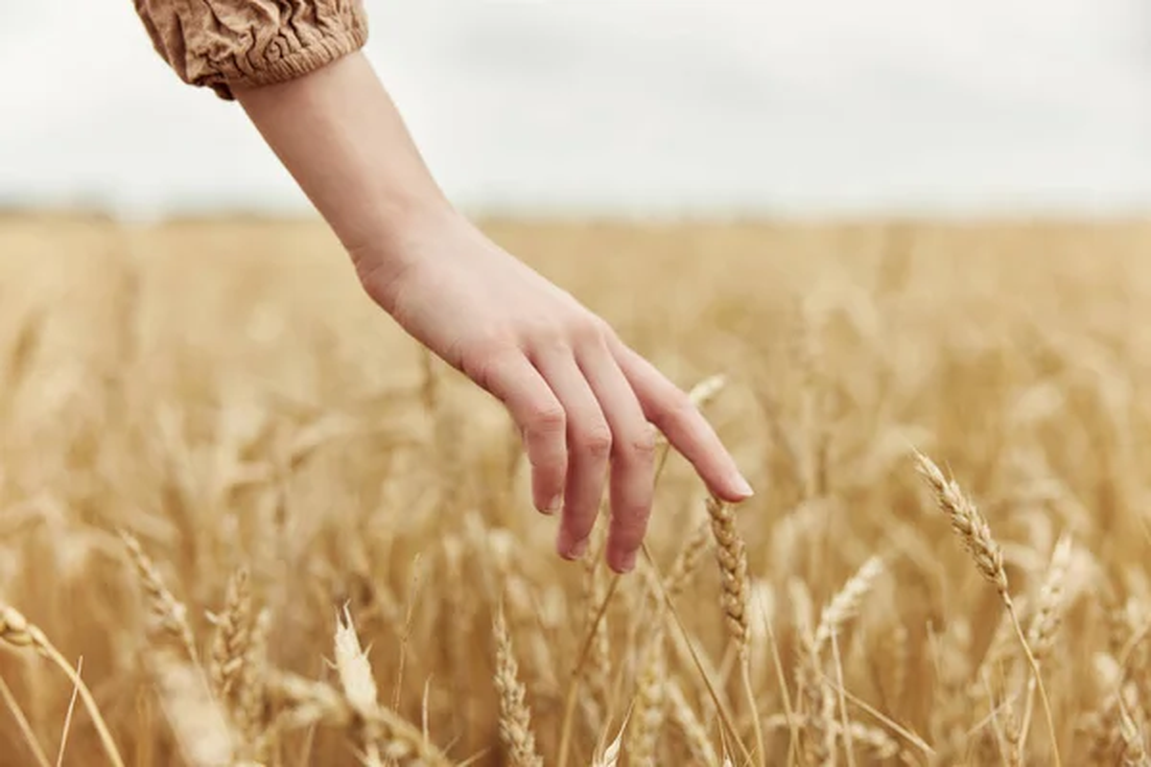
Along the camera's viewing axis, the elastic cuff is 97.0 cm out.
From where the picture was taken, the spot at (259, 94) is about 98.8 cm away.
The depth at the spot at (359, 213) is 98.0 cm.
Looking through the camera, the spot at (555, 441) is about 93.0 cm away.
The spot at (484, 359) and the elastic cuff at (300, 62) sit about 17.3 cm from each other.
